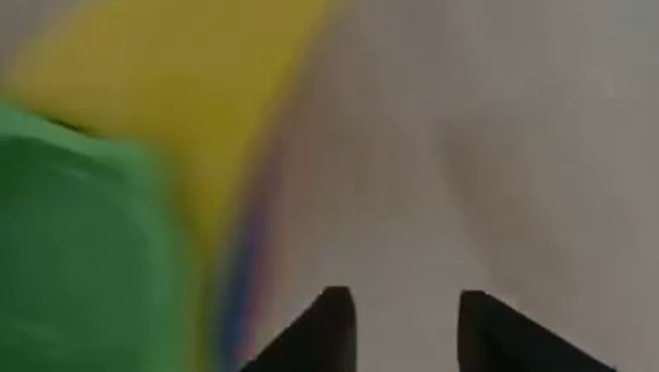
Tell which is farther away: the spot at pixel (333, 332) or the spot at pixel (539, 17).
The spot at pixel (539, 17)
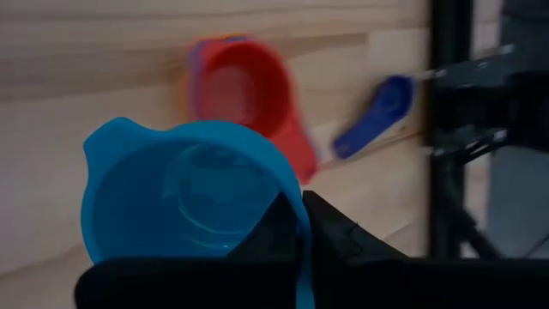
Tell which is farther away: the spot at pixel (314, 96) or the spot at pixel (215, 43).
The spot at pixel (314, 96)
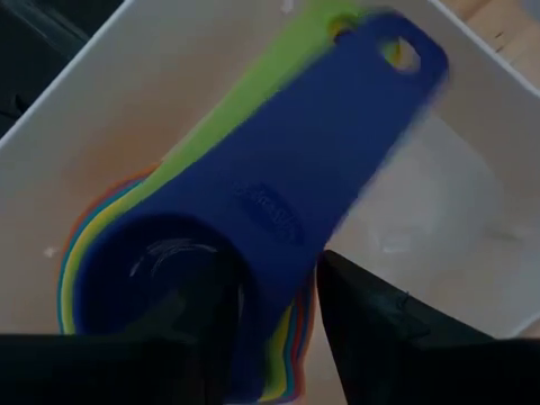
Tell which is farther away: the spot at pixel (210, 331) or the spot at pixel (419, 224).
The spot at pixel (419, 224)
